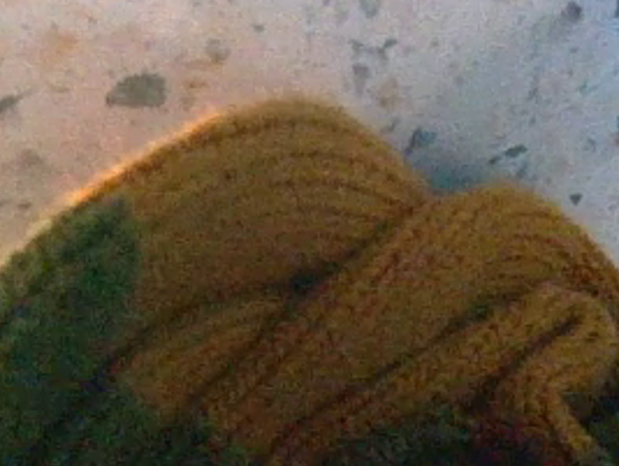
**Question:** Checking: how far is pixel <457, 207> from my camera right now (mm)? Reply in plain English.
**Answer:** The range from the camera to pixel <457, 207> is 77 millimetres.

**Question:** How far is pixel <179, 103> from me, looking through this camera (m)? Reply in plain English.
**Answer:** Looking through the camera, pixel <179, 103> is about 0.070 metres away.

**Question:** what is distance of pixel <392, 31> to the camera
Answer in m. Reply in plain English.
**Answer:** The distance from the camera to pixel <392, 31> is 0.077 metres.

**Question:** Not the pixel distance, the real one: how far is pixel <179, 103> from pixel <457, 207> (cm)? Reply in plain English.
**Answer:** Measured in 3D, the distance from pixel <179, 103> to pixel <457, 207> is 2.5 centimetres.

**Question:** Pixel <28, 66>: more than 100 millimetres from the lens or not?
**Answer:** No

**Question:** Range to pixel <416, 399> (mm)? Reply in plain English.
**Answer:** The distance from the camera to pixel <416, 399> is 75 millimetres.

